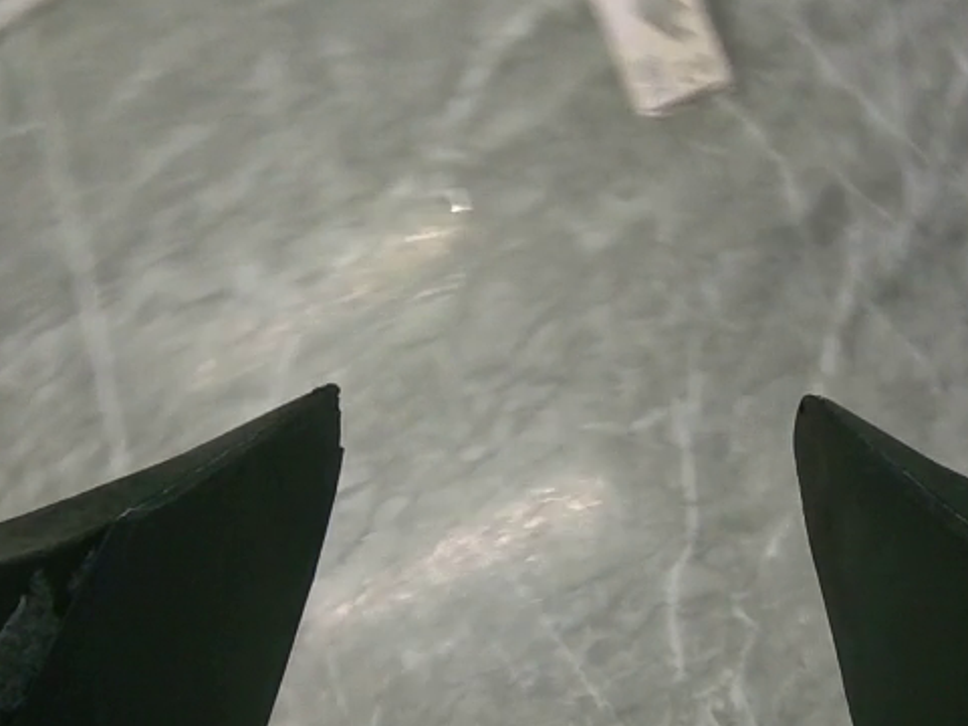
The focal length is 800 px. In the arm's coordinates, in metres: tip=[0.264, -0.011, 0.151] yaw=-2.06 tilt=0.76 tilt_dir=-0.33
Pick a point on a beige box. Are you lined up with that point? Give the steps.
Beige box: at (656, 17)
Where the gripper would land if it went straight down: (639, 312)
Gap right in the image ≈ 0.006 m
Gap up in the image ≈ 0.099 m
Image right, in the arm's axes = (cos(yaw), sin(yaw)) = (cos(-2.06), sin(-2.06)) = (-0.470, -0.883)
Image up, in the arm's axes = (-sin(yaw), cos(yaw)) = (0.883, -0.470)
Move = gap right * image right + gap up * image up = 0.006 * (-0.470, -0.883) + 0.099 * (0.883, -0.470) = (0.085, -0.052) m
New position = tip + move = (0.264, -0.011) + (0.085, -0.052) = (0.349, -0.063) m
Length of the move = sqrt(0.085^2 + (-0.052)^2) = 0.100 m
Lined up (within 0.02 m)? 0.100 >= 0.02, so no
